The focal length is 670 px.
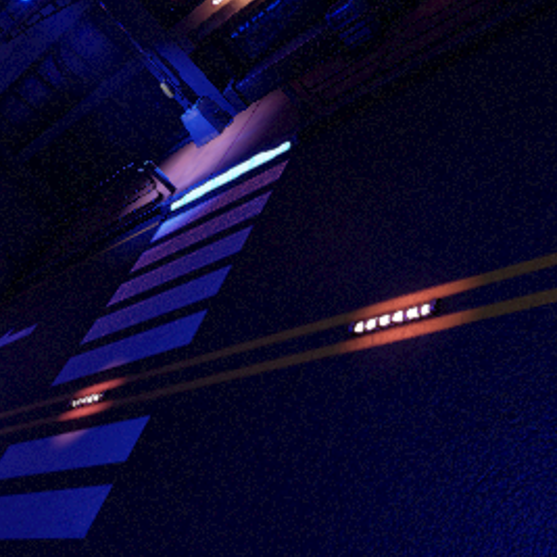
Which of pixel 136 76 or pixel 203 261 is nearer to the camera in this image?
pixel 203 261

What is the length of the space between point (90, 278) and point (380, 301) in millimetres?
11631

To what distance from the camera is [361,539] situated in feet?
19.3

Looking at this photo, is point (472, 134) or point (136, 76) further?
point (136, 76)

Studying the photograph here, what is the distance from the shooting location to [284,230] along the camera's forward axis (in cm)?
1142

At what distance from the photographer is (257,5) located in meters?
17.1

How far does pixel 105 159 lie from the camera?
23.5 metres

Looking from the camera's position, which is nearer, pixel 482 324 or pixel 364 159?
pixel 482 324

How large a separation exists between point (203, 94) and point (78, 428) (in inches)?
434

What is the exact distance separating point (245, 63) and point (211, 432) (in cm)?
1293

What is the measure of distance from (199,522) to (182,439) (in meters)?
1.57

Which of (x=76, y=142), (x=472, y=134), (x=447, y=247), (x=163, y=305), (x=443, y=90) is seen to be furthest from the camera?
(x=76, y=142)

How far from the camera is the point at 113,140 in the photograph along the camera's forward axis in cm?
2241

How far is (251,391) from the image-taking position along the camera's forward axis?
863 cm

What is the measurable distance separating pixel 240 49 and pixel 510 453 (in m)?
15.5

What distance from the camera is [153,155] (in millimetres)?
22297

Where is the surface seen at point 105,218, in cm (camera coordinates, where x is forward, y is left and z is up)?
(1959, 512, 191)

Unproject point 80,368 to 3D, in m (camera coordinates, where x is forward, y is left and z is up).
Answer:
(13.46, 3.90, -1.65)

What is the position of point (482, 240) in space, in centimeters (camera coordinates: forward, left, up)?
(749, -228, 47)

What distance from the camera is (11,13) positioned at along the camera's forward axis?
63.4 ft

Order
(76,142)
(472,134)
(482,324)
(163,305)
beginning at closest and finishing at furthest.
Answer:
(482,324)
(472,134)
(163,305)
(76,142)

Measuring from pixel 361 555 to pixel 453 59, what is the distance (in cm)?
891

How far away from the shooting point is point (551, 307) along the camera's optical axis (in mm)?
6149
